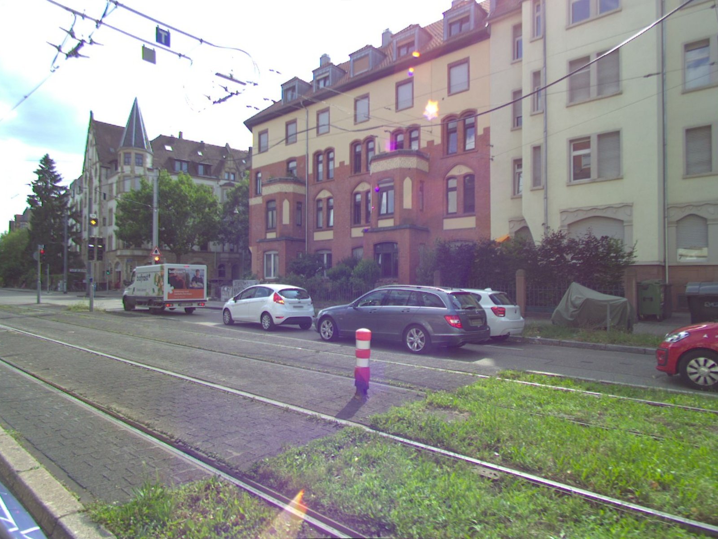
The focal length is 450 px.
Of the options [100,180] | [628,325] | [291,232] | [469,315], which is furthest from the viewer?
[100,180]

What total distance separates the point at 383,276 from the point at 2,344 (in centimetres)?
1904

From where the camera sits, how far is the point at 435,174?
2617 centimetres

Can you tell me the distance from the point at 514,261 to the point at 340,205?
16.2 meters

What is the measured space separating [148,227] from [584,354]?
4266cm

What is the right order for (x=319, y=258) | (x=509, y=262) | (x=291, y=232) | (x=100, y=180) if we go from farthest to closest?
1. (x=100, y=180)
2. (x=291, y=232)
3. (x=319, y=258)
4. (x=509, y=262)

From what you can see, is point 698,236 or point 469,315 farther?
point 698,236

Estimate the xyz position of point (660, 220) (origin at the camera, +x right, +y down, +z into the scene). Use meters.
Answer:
(12.02, -1.90, 18.12)

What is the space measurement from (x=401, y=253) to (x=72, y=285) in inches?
2003

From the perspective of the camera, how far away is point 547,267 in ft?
55.5

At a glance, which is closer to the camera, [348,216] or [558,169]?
[558,169]

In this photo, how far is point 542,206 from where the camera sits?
2066 cm

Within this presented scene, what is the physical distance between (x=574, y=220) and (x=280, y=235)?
19.6 metres

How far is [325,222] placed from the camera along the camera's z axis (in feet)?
106

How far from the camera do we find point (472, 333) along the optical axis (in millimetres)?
9229

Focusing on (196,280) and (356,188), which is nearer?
(196,280)

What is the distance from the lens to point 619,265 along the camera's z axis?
590 inches

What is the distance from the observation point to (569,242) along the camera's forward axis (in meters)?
16.1

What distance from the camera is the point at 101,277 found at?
2462 inches

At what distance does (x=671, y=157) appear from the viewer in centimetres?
1882

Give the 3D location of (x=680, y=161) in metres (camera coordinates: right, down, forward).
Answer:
(13.11, -4.26, 18.57)

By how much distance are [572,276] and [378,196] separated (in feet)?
43.2

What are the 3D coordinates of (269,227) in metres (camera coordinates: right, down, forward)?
(-6.72, -3.08, 33.51)
